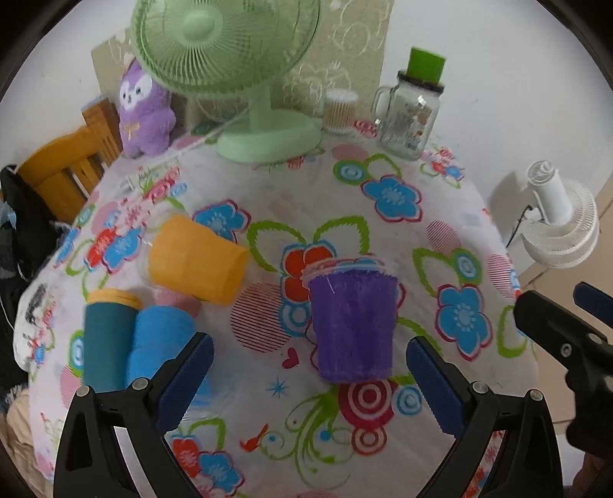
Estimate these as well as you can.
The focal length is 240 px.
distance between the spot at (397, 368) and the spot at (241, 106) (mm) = 499
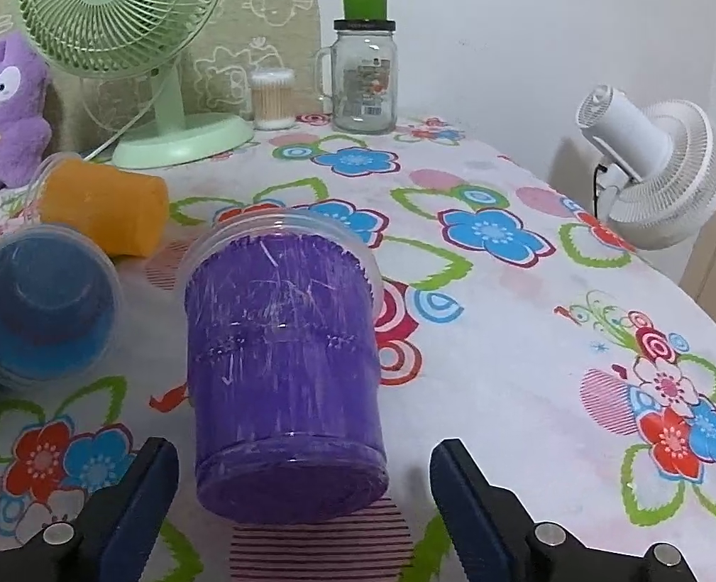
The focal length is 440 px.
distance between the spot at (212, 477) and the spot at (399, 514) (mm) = 68
